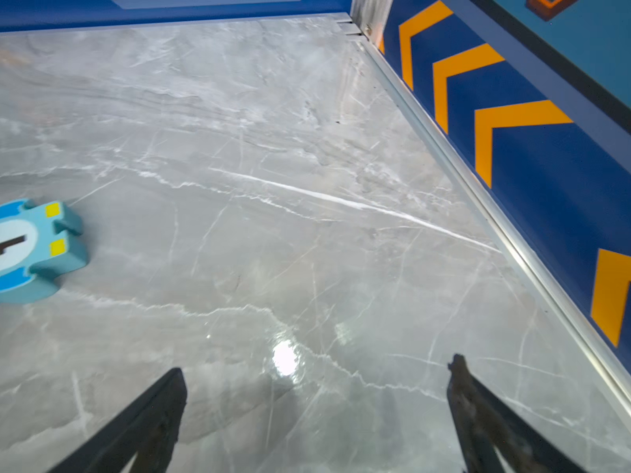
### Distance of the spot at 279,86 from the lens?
approx. 26.1 centimetres

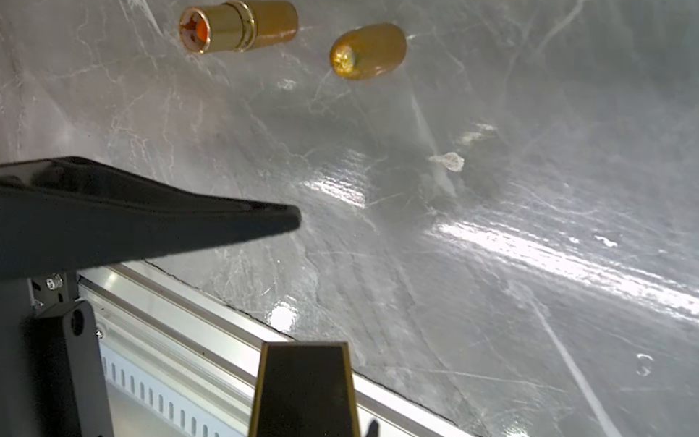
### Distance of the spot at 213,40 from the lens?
approx. 17.5 centimetres

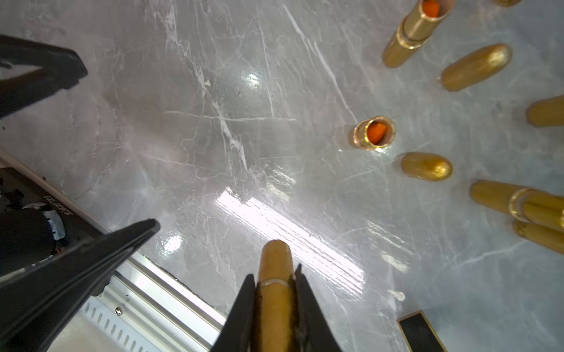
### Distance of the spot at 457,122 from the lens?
approx. 14.9 centimetres

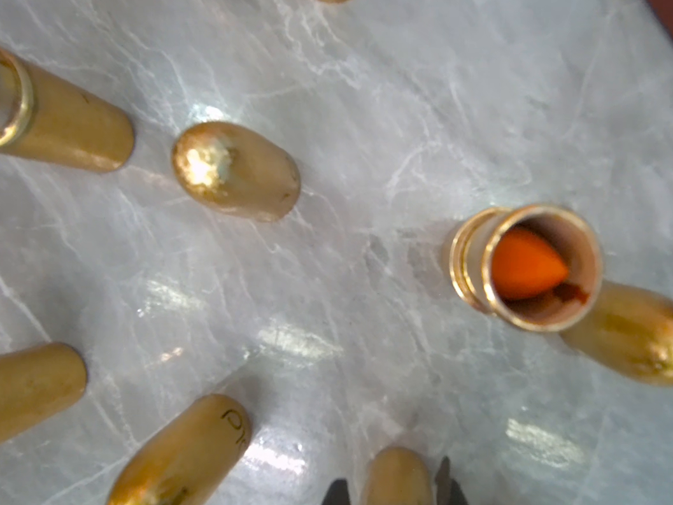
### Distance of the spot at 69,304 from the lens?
approx. 13.1 centimetres

